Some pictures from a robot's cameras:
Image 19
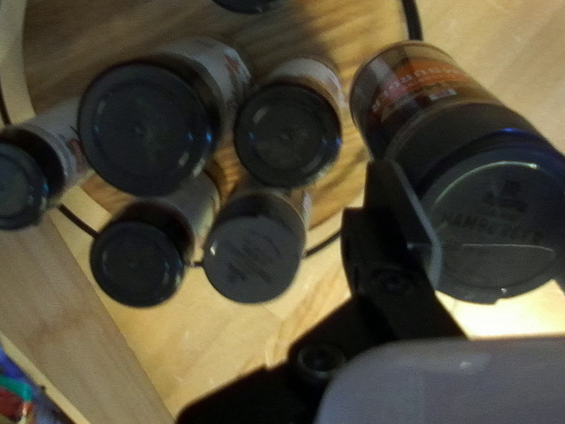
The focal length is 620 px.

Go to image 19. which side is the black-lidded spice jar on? left
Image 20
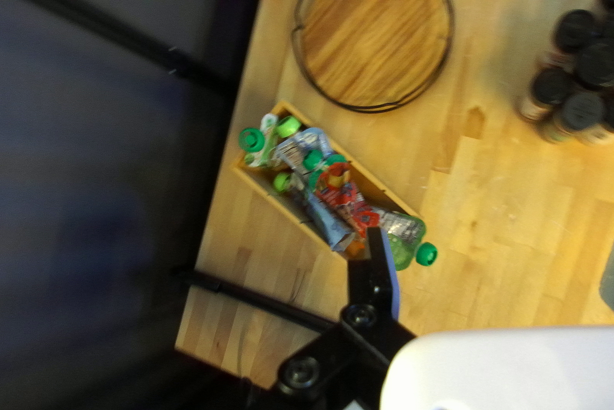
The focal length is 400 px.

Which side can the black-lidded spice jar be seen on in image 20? right
